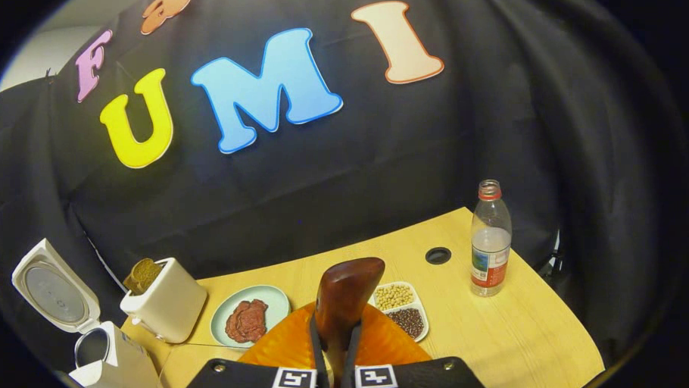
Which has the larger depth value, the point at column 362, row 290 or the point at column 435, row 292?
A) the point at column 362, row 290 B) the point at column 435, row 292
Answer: B
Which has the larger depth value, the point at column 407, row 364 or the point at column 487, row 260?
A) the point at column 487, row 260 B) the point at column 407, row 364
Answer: A
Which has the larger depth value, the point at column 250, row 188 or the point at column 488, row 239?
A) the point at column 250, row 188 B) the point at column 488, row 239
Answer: A
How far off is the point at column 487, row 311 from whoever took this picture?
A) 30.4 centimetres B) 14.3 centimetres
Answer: A
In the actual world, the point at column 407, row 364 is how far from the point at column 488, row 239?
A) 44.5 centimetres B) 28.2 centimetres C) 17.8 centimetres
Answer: B
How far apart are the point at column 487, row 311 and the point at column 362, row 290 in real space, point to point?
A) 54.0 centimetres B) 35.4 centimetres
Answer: B
